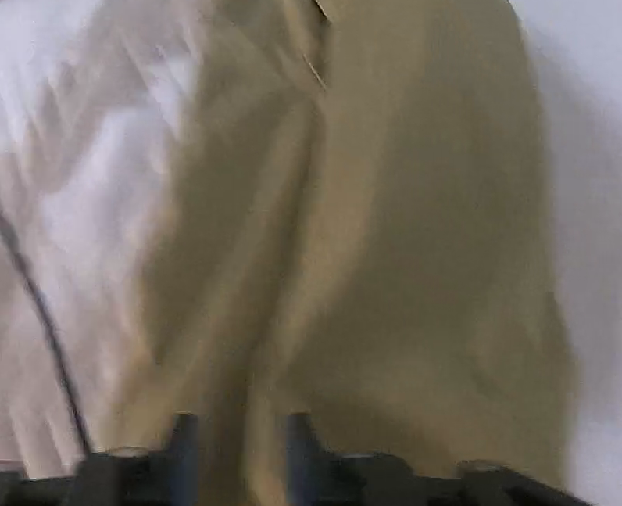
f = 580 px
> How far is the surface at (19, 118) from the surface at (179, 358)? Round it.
23cm.
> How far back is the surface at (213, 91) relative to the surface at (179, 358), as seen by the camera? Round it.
8cm.
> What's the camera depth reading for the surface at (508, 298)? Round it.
21cm.
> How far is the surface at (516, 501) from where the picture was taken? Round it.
8cm.
